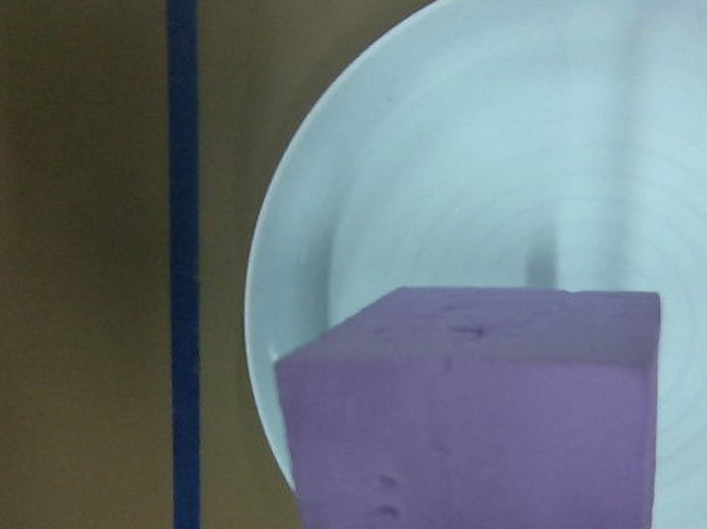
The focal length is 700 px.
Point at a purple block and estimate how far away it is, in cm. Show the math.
Position in the image: (472, 425)
Edge pixels: (297, 488), (651, 488)
Size in pixels = 651 - 297 = 354 px
True size ~ 5.9 cm
Distance from the camera = focal length * true size / size in pixels = 700 * 5.9 / 354 = 11.7 cm
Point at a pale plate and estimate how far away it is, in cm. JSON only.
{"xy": [670, 130], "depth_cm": 18.3}
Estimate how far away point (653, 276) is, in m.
0.19
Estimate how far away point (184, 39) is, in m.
0.21
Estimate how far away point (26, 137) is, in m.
0.22
